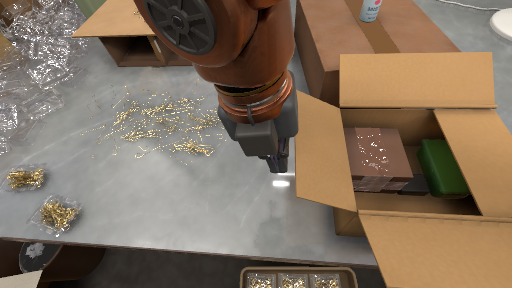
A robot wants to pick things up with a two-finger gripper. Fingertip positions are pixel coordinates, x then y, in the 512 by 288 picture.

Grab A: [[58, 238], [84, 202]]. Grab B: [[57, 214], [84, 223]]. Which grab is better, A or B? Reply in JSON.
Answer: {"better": "A", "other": "blocked"}

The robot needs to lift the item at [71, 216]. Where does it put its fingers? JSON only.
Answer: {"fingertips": [[62, 234], [78, 205]]}

